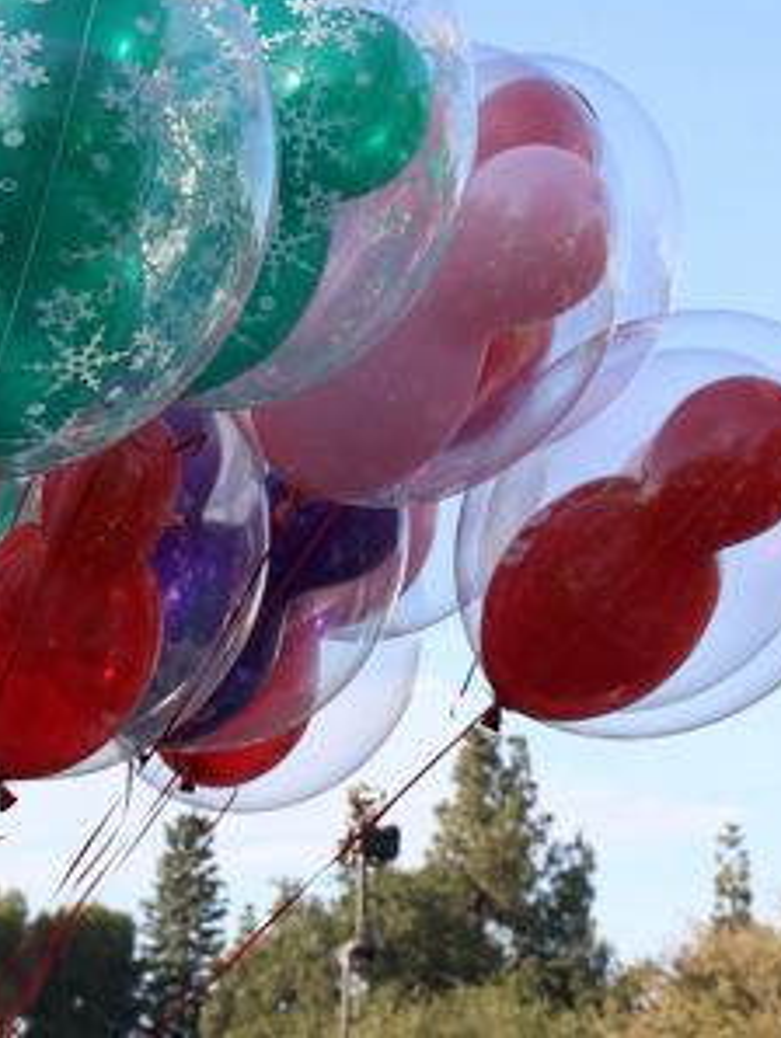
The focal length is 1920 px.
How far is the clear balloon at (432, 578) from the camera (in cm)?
511.3
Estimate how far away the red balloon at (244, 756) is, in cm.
498.0
